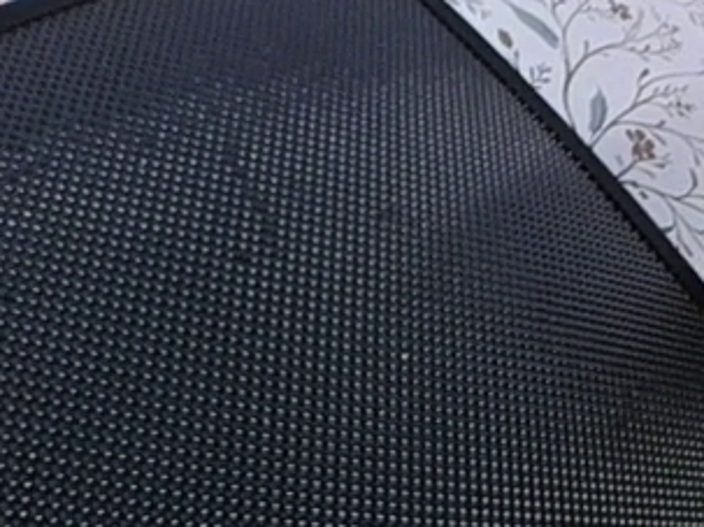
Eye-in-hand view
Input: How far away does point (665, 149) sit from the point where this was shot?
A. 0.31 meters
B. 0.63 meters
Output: A. 0.31 meters
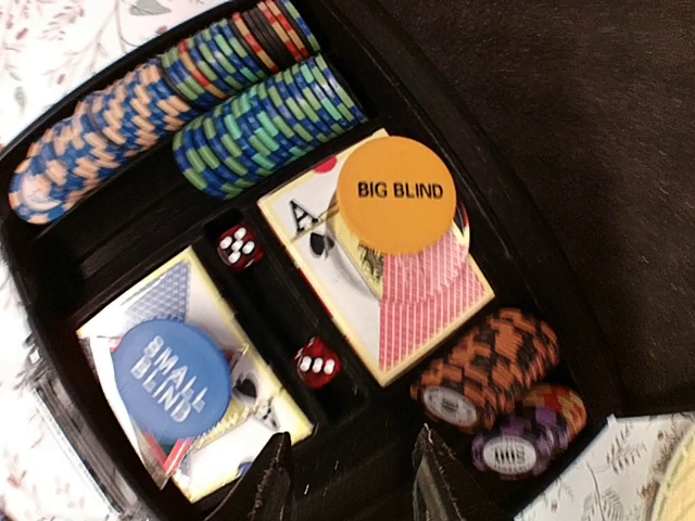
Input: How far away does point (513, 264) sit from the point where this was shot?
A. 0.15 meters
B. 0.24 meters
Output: A. 0.15 meters
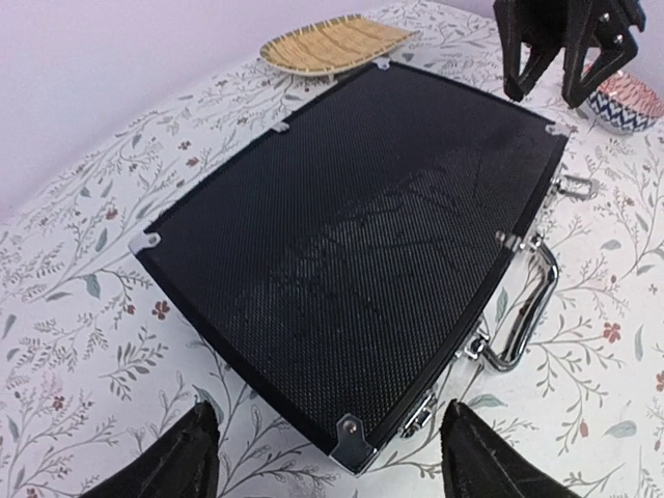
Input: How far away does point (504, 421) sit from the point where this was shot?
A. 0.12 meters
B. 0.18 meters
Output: B. 0.18 meters
